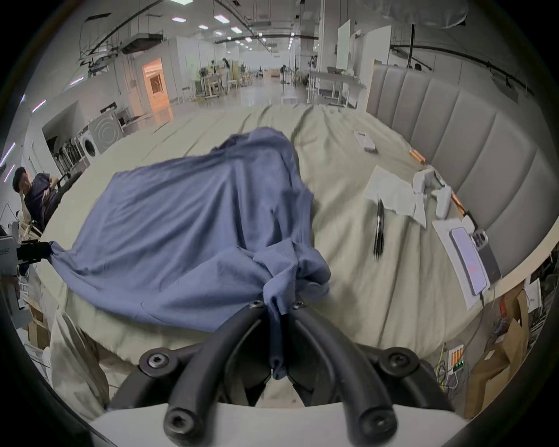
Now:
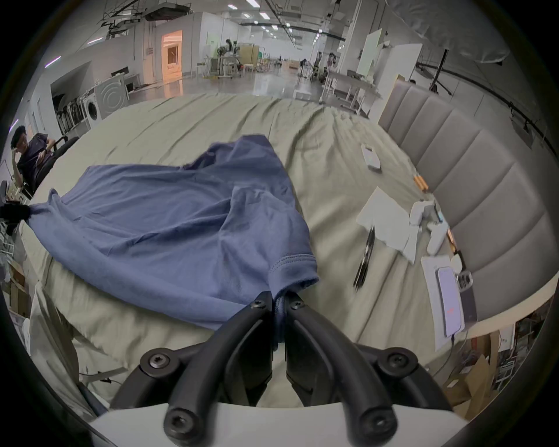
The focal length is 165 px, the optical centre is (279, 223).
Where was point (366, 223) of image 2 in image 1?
[373, 196]
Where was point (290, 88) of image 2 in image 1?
[277, 96]
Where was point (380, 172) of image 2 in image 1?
[377, 152]
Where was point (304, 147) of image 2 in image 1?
[302, 142]
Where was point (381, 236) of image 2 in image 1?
[389, 206]
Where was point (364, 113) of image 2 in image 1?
[352, 105]
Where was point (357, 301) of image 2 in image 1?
[381, 267]
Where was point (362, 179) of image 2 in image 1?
[361, 161]
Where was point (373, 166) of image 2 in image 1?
[369, 147]
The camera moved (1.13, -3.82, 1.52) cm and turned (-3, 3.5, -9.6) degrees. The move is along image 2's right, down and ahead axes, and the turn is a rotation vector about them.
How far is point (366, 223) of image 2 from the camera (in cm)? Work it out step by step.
Match in image 1: (373, 196)
Lens distortion: too large to triangulate
Depth by eye ≈ 30.1 cm
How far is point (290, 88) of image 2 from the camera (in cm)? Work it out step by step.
Match in image 1: (277, 96)
Lens distortion: too large to triangulate
Depth by eye ≈ 318.9 cm
